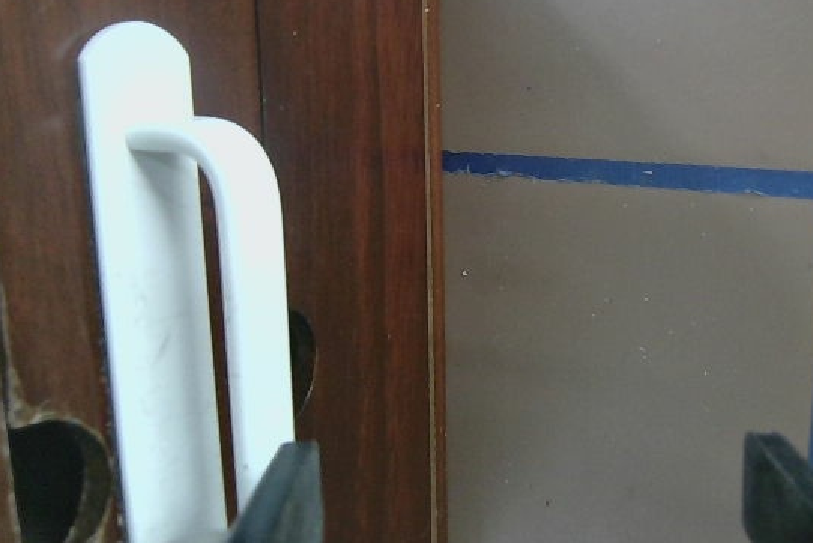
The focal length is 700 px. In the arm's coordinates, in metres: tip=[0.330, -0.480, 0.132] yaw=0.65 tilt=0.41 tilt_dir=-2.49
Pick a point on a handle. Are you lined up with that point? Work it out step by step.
Handle: pixel (149, 143)
Where the gripper would land: (639, 306)
Gap right in the image: about -0.075 m
Gap up in the image: about 0.072 m
Image right, in the arm's axes = (cos(yaw), sin(yaw)) = (cos(0.65), sin(0.65)) = (0.796, 0.605)
Image up, in the arm's axes = (-sin(yaw), cos(yaw)) = (-0.605, 0.796)
Move = gap right * image right + gap up * image up = -0.075 * (0.796, 0.605) + 0.072 * (-0.605, 0.796) = (-0.103, 0.012) m
Goal = tip + move = (0.330, -0.480) + (-0.103, 0.012) = (0.227, -0.468) m
Length of the move = sqrt((-0.103)^2 + 0.012^2) = 0.104 m
Lined up (within 0.02 m)? 0.104 >= 0.02, so no
